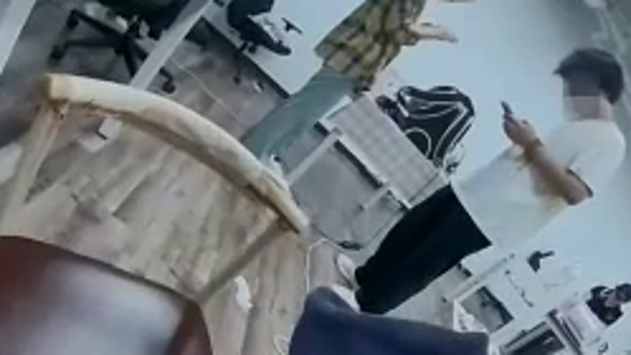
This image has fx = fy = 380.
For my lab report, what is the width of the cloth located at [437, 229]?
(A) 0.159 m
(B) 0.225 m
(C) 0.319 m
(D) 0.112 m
C
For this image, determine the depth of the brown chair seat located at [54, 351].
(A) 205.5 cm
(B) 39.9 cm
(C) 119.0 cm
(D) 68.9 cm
B
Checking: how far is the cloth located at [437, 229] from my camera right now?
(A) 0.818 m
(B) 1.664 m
B
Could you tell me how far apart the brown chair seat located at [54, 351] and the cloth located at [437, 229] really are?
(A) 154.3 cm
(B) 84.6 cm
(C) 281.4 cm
A
